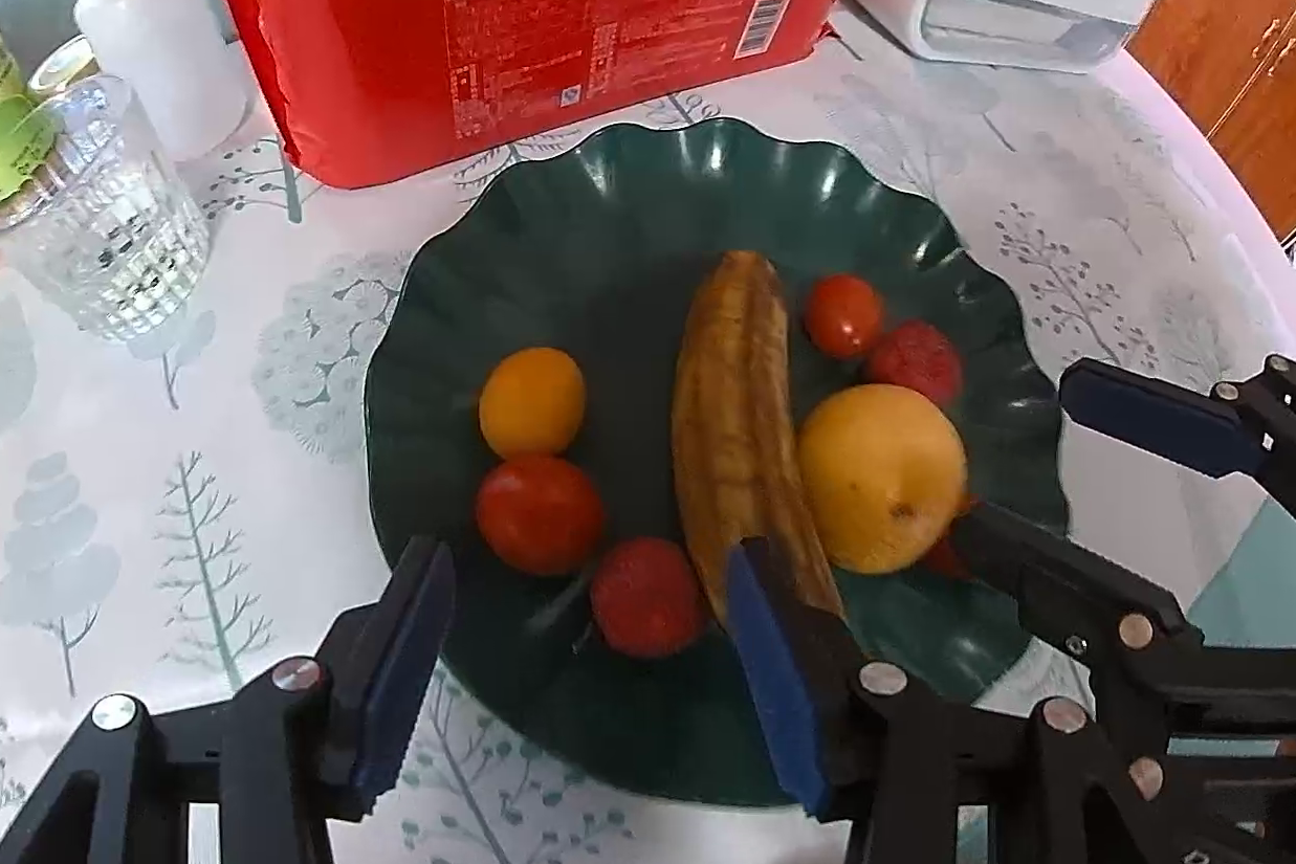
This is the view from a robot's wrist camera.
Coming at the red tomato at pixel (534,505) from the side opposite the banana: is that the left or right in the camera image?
left
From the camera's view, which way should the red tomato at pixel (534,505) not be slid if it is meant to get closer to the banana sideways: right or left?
left
